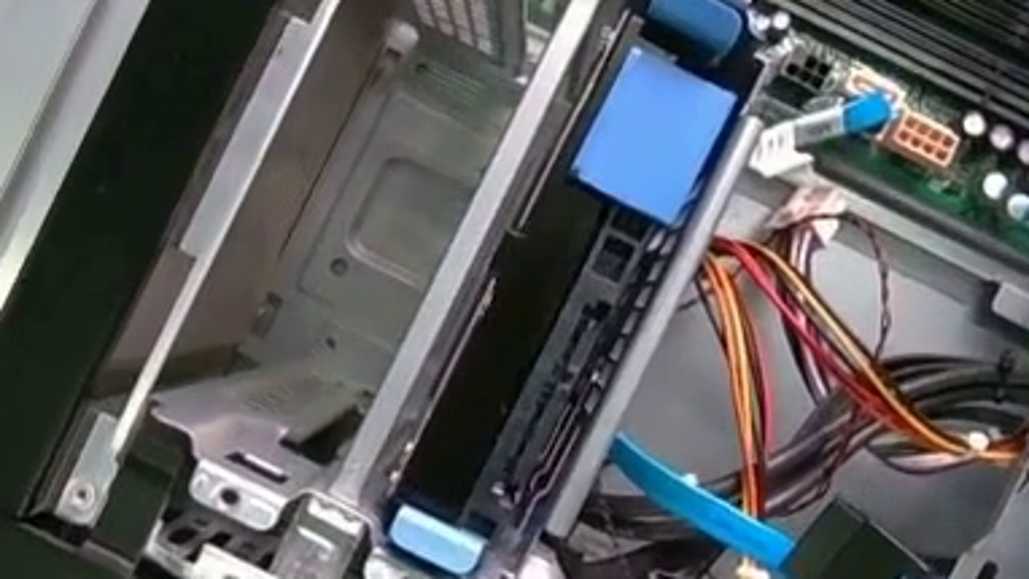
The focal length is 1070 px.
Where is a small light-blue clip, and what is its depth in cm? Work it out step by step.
Pixel: (435, 539)
Opposite edges: (392, 525), (478, 562)
Size in the image = sqrt((478 - 392)^2 + (562 - 525)^2) = 94 px
Actual size ≈ 1.7 cm
Distance = focal length * actual size / size in the image = 1070 * 1.7 / 94 = 19.4 cm
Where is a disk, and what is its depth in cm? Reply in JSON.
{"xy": [553, 348], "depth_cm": 19.8}
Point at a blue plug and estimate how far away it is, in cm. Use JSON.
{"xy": [868, 114], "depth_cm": 28.7}
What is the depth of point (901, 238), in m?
0.342
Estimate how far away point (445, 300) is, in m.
0.197
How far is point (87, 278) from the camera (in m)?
0.178
